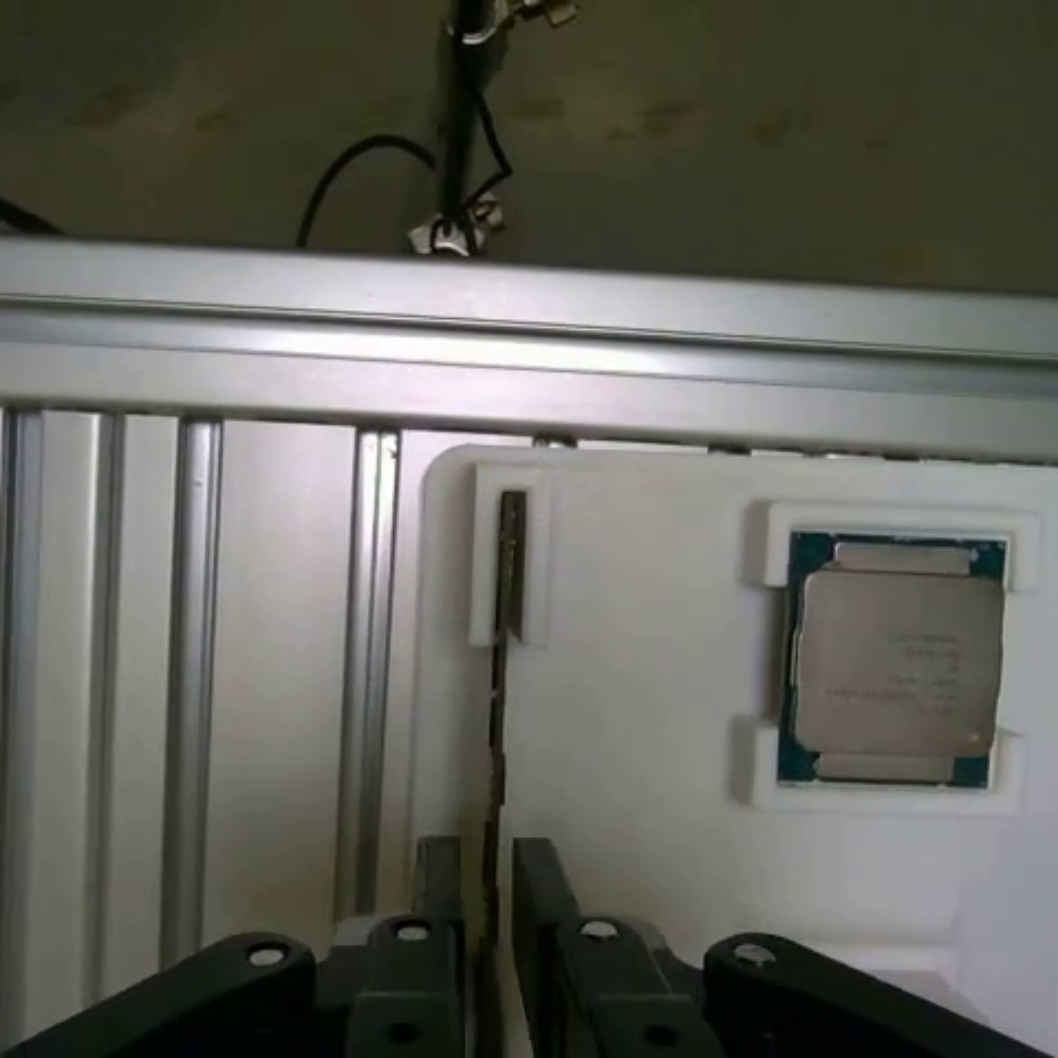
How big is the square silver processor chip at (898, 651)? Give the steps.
Physical size ~ 4.4 cm
Edges: (892, 782), (902, 572)
Size in the image = sqrt((902 - 892)**2 + (782 - 572)**2) = 210 px
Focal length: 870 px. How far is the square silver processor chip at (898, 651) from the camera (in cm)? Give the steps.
Depth = focal length * physical size / size in the image = 870 * 4.4 / 210 = 18.2 cm
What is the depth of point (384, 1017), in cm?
8.7
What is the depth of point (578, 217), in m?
1.054
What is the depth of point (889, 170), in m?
1.060
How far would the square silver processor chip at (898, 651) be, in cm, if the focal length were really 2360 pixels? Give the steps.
Depth = focal length * physical size / size in the image = 2360 * 4.4 / 210 = 49.4 cm
